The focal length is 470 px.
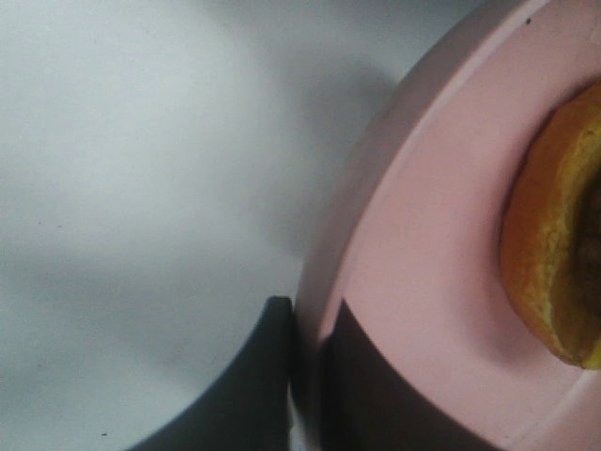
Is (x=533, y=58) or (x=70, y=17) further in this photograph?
(x=70, y=17)

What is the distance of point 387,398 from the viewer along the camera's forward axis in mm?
74

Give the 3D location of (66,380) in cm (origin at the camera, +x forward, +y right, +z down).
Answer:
(21.2, -10.5, 7.7)

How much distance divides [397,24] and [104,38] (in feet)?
0.501

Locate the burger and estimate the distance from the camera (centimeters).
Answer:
[554,255], 14.0 centimeters

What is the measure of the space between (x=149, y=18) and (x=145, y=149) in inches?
2.05

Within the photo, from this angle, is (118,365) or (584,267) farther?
(118,365)

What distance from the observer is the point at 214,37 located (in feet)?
0.662

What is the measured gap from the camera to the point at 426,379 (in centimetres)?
14.7

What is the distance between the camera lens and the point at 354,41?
244 mm

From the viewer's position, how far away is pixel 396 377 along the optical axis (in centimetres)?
8.2

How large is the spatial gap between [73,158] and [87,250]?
40 mm

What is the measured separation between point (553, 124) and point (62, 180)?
0.175 m

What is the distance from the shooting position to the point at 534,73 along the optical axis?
130mm

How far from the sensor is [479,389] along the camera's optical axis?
0.523 feet

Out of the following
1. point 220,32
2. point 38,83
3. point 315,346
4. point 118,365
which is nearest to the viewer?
point 315,346

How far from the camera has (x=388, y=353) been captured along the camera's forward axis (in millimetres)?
135

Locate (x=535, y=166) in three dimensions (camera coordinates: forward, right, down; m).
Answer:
(0.146, 0.072, -0.013)
